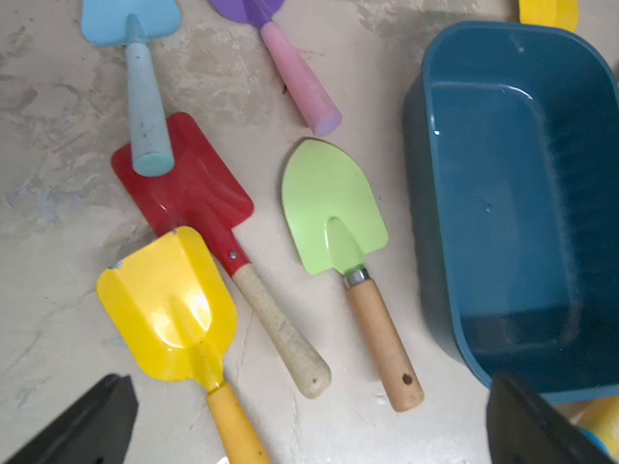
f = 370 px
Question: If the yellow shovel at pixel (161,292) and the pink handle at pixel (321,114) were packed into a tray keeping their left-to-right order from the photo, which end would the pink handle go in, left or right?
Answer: right

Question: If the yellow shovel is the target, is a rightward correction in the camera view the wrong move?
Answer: yes

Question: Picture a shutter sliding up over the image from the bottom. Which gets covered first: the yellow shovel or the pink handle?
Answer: the yellow shovel

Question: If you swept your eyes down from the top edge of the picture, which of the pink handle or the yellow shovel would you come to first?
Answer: the pink handle

